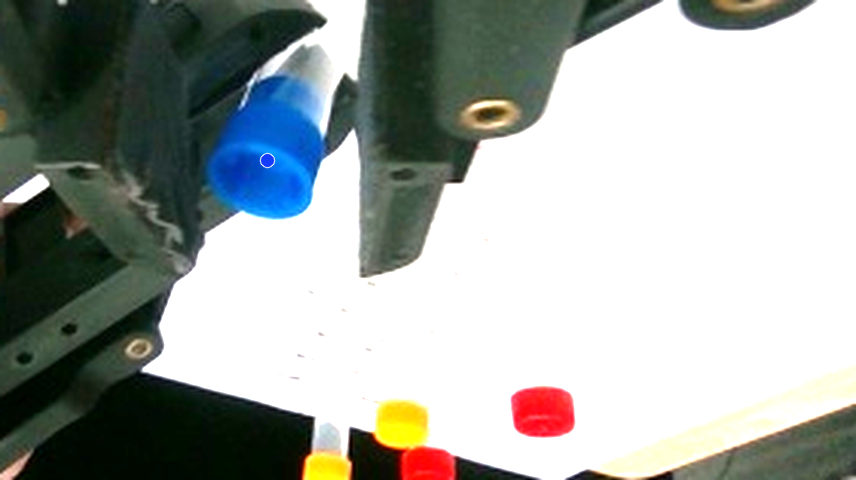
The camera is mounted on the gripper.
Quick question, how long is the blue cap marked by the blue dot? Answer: 0.9 inches
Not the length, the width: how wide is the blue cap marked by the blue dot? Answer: 0.6 inches
